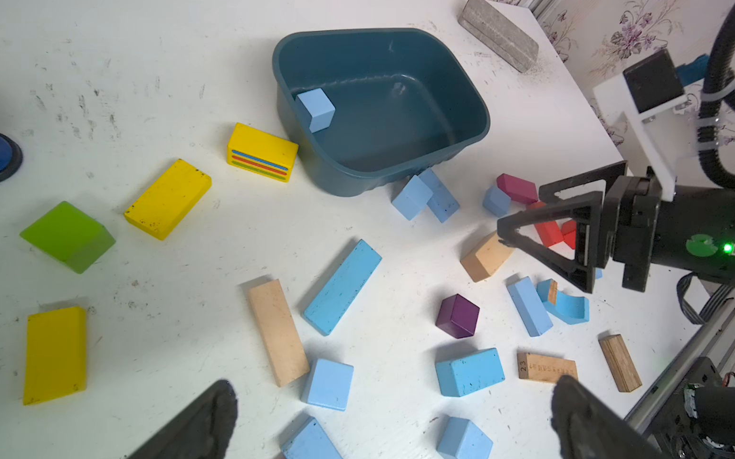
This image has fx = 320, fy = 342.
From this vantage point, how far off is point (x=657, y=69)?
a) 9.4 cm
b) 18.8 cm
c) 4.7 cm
b
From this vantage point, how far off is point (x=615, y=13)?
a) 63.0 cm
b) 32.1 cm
a
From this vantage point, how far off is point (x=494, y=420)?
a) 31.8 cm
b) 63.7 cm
a
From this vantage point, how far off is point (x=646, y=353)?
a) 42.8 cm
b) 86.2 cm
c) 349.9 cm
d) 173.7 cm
a
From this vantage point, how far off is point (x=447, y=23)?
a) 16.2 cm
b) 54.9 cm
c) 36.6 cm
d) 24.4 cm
b
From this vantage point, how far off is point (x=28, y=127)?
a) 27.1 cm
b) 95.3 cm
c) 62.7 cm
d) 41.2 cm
a
